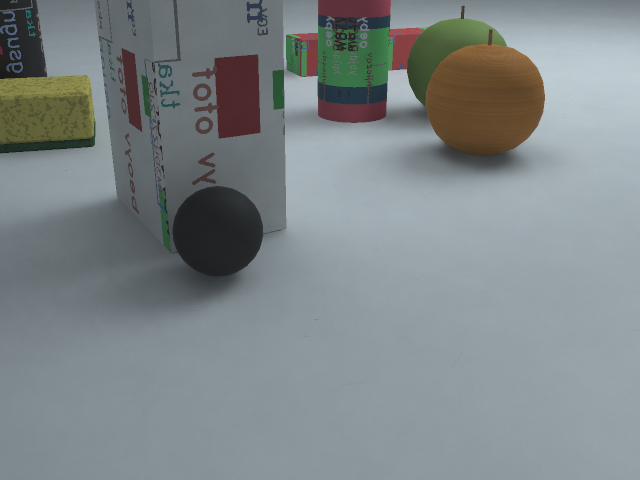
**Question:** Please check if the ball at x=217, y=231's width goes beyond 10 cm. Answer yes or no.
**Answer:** No

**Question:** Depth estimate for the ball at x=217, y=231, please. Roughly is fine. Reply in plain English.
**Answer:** Roughly 30 cm.

